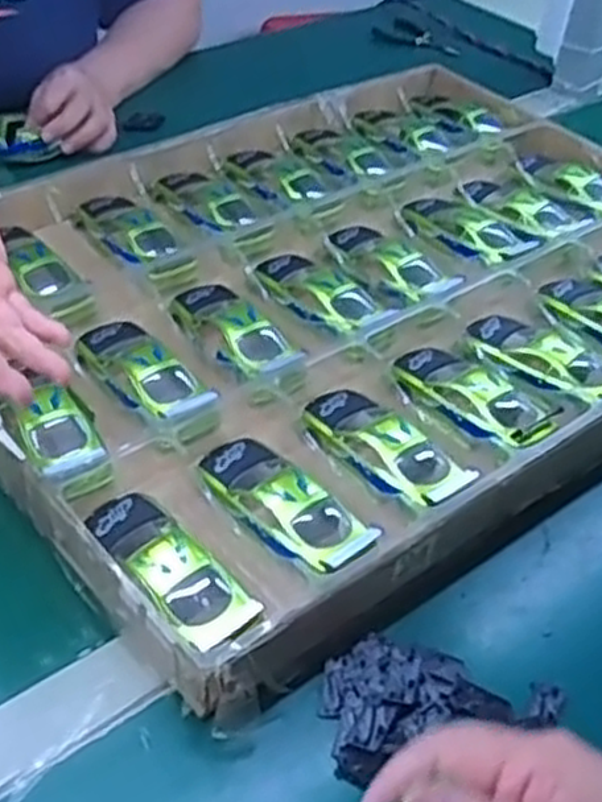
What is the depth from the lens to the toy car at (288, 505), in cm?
58.3
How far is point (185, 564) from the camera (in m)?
0.52
